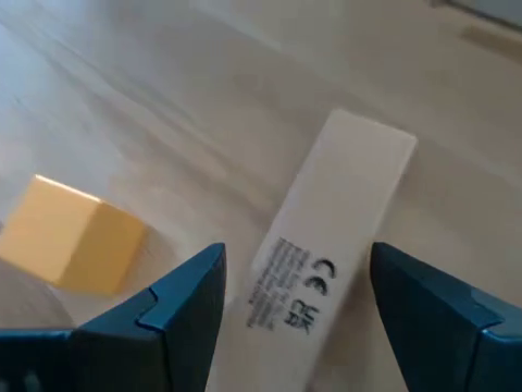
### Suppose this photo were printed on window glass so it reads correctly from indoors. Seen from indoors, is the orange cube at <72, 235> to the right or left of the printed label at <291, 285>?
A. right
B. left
B.

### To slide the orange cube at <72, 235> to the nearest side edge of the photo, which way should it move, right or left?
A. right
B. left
B.

